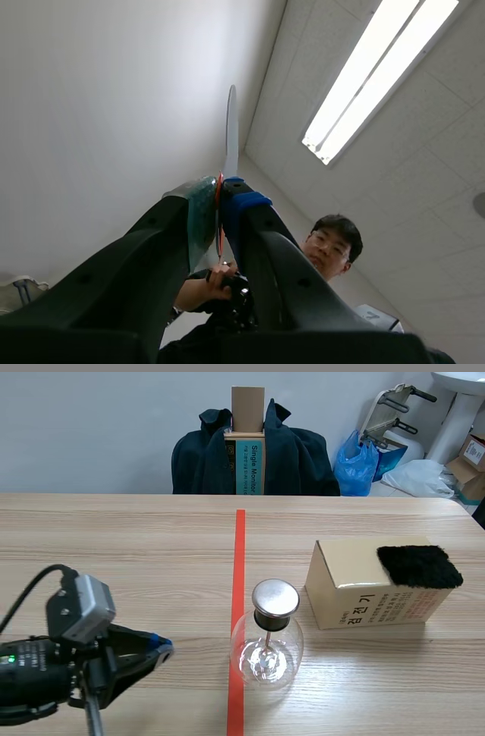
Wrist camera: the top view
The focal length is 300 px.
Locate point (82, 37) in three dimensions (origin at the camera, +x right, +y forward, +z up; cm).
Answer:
(-54.3, 96.7, 47.4)

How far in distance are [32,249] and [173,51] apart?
135.0 centimetres

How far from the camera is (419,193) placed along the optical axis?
1.463 metres

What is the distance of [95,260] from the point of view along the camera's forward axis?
68 millimetres

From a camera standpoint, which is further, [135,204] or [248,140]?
[248,140]

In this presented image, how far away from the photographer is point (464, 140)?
1172mm

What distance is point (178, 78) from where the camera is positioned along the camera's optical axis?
55.07 inches

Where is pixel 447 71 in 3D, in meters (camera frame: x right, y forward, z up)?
(0.744, 1.083, 0.402)

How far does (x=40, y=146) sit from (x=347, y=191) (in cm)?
163.1

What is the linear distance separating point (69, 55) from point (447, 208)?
169.0cm

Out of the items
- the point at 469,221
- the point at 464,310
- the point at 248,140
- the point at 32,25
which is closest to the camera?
the point at 32,25

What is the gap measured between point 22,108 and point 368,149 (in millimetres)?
1524

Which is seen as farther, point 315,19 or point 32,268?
point 32,268

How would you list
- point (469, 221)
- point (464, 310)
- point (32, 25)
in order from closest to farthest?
point (32, 25), point (469, 221), point (464, 310)

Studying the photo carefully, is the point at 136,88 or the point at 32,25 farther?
the point at 136,88

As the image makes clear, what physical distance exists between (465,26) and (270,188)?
5.667 feet

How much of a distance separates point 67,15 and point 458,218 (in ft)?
5.741

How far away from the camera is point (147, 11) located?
1.049m

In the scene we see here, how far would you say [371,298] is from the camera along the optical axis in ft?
7.029

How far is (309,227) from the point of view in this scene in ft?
7.839

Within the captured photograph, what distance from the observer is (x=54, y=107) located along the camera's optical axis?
1.093m

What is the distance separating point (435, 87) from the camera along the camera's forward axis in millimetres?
1144

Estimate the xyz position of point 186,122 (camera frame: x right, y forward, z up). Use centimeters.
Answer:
(-35.2, 170.7, 33.1)
